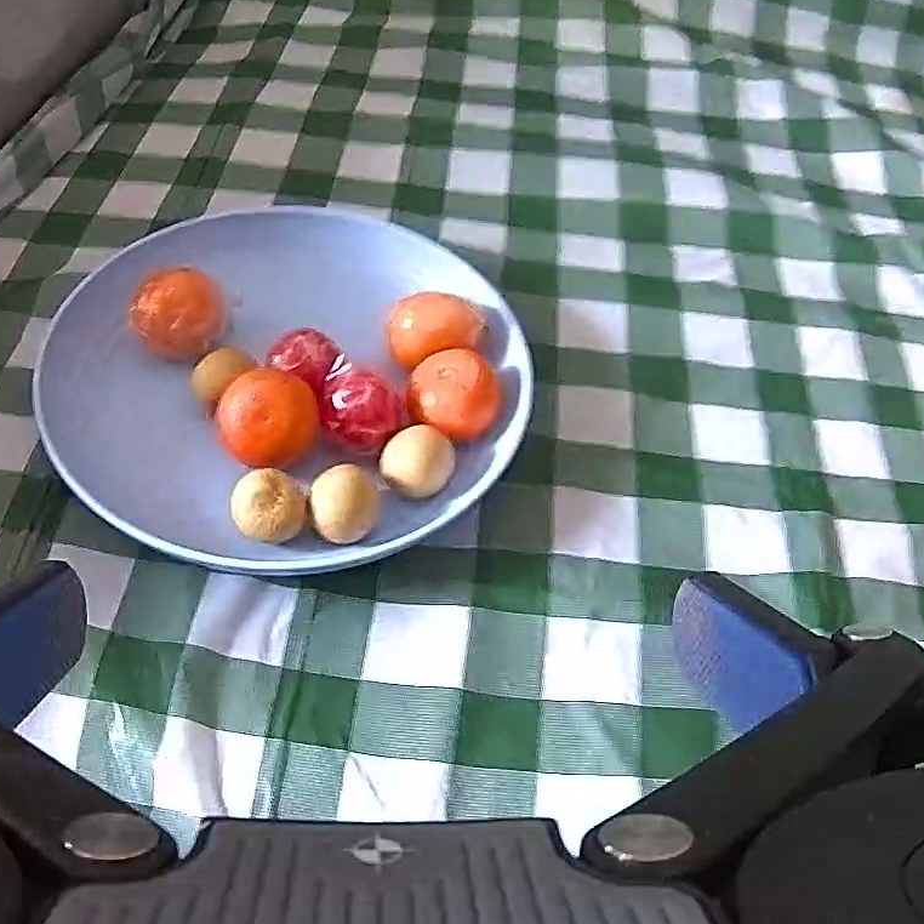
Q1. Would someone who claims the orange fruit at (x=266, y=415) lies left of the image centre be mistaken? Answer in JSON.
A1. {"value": "no"}

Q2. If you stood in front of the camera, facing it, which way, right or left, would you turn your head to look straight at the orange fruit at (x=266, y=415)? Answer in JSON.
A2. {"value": "right"}

